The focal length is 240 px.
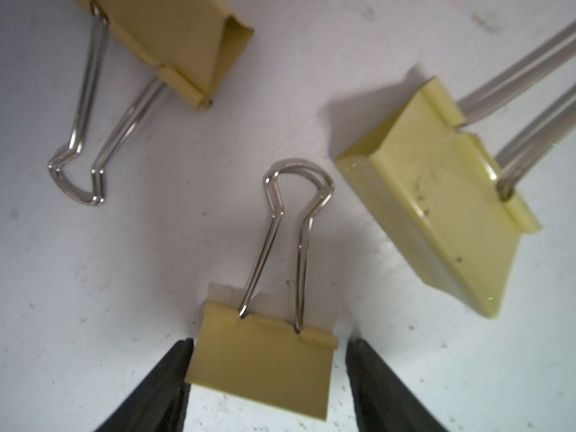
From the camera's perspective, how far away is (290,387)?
0.08m

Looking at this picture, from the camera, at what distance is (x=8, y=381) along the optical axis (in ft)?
0.34

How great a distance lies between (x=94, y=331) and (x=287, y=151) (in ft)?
0.34

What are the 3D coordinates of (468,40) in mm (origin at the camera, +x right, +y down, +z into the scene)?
(44, -41, 64)

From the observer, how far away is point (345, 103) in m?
0.07

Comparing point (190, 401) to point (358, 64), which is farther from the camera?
point (190, 401)

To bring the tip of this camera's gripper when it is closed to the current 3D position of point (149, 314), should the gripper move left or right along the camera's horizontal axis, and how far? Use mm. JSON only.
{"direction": "left", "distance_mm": 48}

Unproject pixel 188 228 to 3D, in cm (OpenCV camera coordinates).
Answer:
(-3.5, 0.4, 8.1)

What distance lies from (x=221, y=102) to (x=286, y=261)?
0.05 m

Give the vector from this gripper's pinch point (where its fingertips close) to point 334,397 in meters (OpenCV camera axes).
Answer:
(0.026, 0.019, 0.006)

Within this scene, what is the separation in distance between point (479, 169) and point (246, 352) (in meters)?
0.09

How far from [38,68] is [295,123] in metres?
0.08

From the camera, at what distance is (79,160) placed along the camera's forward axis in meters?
0.07

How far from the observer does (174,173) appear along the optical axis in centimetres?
7.5

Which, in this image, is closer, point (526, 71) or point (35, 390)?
point (526, 71)

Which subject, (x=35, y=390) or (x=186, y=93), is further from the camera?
(x=35, y=390)

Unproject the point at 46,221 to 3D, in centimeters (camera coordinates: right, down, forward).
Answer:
(-8.8, 0.2, 8.1)

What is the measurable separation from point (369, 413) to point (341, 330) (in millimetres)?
24

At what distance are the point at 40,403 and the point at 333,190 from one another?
16.7 cm

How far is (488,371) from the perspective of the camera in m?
0.09

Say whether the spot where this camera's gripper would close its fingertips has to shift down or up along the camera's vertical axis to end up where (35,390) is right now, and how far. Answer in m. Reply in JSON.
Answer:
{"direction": "down", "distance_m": 0.028}

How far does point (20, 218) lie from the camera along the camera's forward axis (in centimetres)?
8.1

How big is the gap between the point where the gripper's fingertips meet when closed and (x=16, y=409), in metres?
0.14

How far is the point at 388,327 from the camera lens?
9.1 centimetres

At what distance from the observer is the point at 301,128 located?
0.07m
